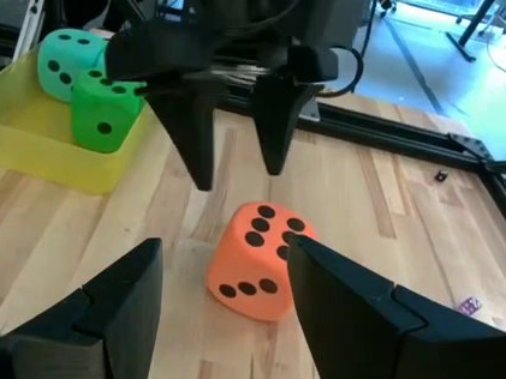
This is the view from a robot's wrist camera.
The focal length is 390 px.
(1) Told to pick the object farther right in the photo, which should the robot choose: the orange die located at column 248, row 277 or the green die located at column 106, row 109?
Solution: The orange die
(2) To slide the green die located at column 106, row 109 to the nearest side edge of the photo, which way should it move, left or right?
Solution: Left
